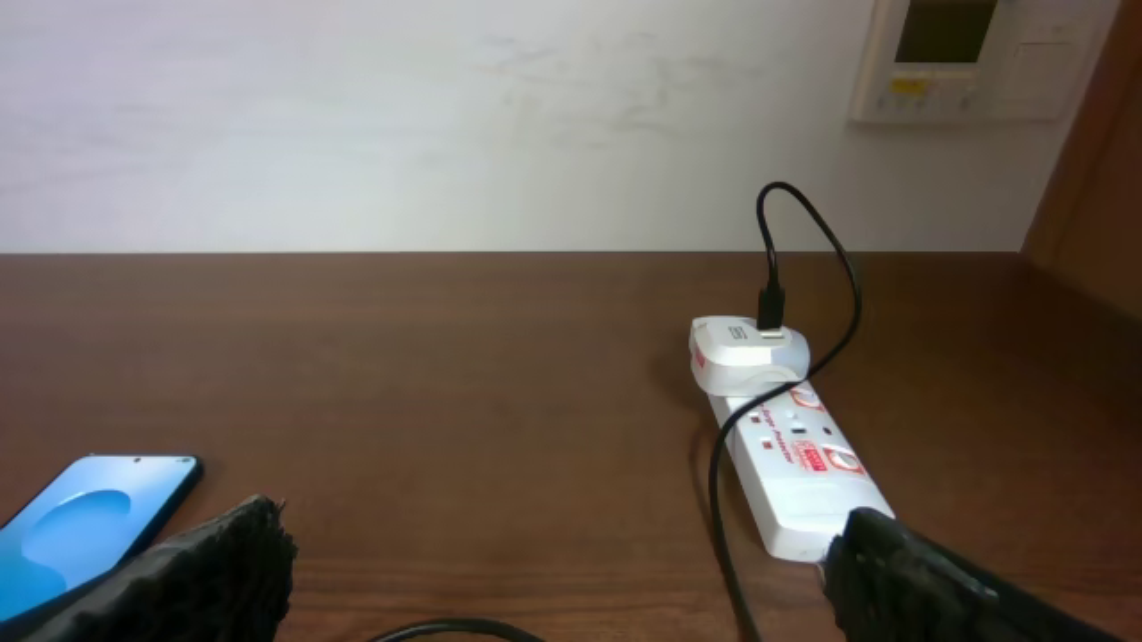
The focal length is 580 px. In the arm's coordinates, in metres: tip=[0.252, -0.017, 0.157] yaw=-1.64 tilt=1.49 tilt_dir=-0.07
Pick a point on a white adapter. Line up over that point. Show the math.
White adapter: pixel (750, 350)
Where the gripper would land: below the image
Offset right in the image ≈ 0.113 m
Offset up in the image ≈ 0.238 m
Image right, in the arm's axes = (cos(yaw), sin(yaw)) = (cos(-1.64), sin(-1.64)) = (-0.069, -0.998)
Image up, in the arm's axes = (-sin(yaw), cos(yaw)) = (0.998, -0.069)
Move = offset right × image right + offset up × image up = 0.113 × (-0.069, -0.998) + 0.238 × (0.998, -0.069) = (0.230, -0.129) m
New position = tip + move = (0.252, -0.017) + (0.230, -0.129) = (0.482, -0.146) m
Distance to move = √(0.230² + (-0.129)²) = 0.264 m
Lined up before the move (within 0.02 m)? 0.264 ≥ 0.02, so no
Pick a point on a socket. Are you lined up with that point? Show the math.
Socket: pixel (798, 468)
Where the gripper would land: below the image
Offset right in the image ≈ 0.125 m
Offset up in the image ≈ 0.168 m
Image right, in the arm's axes = (cos(yaw), sin(yaw)) = (cos(-1.64), sin(-1.64)) = (-0.069, -0.998)
Image up, in the arm's axes = (-sin(yaw), cos(yaw)) = (0.998, -0.069)
Move = offset right × image right + offset up × image up = 0.125 × (-0.069, -0.998) + 0.168 × (0.998, -0.069) = (0.159, -0.136) m
New position = tip + move = (0.252, -0.017) + (0.159, -0.136) = (0.411, -0.153) m
Distance to move = √(0.159² + (-0.136)²) = 0.209 m
Lined up (within 0.02 m)? 0.209 ≥ 0.02, so no
